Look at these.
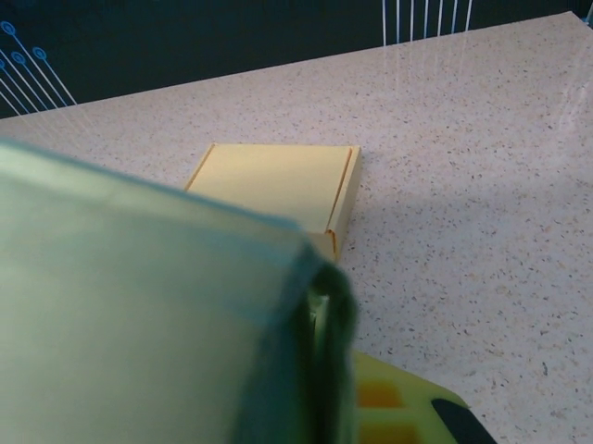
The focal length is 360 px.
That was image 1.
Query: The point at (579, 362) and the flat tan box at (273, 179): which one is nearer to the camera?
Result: the point at (579, 362)
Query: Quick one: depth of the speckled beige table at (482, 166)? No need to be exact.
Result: 13 inches
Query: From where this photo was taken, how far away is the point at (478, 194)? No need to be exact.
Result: 12 inches
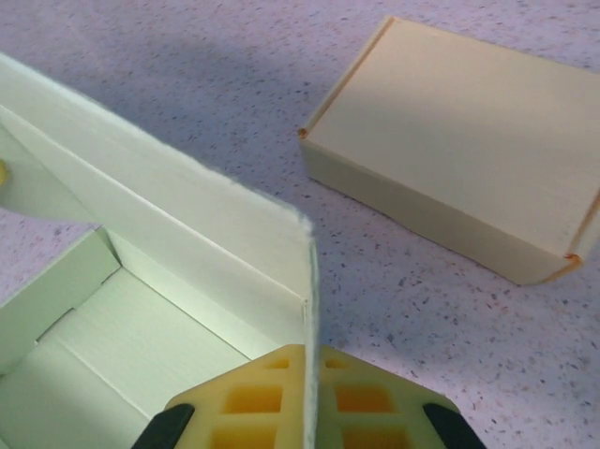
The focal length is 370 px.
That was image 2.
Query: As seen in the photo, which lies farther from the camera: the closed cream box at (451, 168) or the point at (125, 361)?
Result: the point at (125, 361)
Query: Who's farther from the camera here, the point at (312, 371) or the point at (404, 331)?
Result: the point at (404, 331)
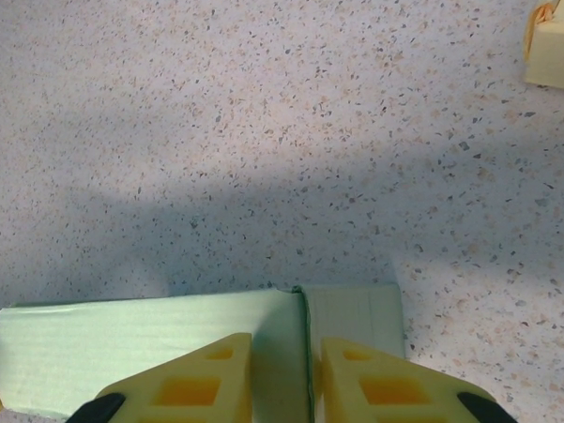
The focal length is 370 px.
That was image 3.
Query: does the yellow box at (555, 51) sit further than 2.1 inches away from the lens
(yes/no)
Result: yes
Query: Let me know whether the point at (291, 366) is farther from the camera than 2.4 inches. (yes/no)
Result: yes
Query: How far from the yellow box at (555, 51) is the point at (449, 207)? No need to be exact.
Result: 3 inches
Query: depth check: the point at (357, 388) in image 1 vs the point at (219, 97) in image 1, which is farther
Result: the point at (219, 97) in image 1
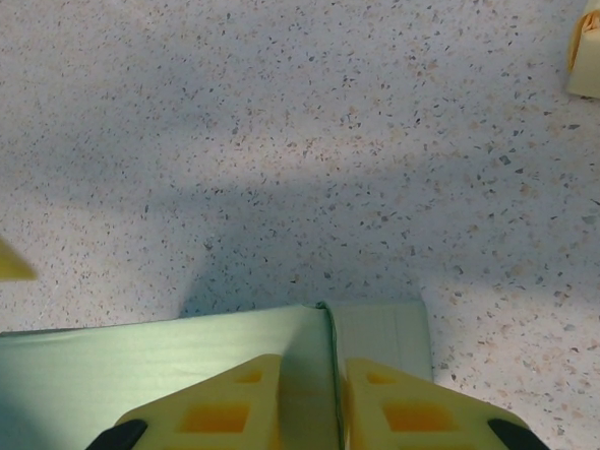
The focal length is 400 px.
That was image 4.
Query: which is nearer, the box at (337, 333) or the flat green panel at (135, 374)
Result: the box
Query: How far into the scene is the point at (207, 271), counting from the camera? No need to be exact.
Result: 10 inches
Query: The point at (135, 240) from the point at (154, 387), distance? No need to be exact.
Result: 7 inches
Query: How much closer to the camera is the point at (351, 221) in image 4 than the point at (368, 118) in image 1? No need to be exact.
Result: 8 inches
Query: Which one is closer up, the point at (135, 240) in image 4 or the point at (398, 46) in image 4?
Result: the point at (398, 46) in image 4
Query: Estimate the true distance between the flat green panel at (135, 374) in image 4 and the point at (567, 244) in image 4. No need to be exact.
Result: 6 inches
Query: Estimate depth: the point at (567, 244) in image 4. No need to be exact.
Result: 6 inches
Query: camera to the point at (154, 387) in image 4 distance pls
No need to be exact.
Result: 4 inches
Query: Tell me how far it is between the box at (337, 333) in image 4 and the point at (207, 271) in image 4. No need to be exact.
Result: 7 inches
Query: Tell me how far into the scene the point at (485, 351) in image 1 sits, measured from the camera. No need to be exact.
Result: 9 inches
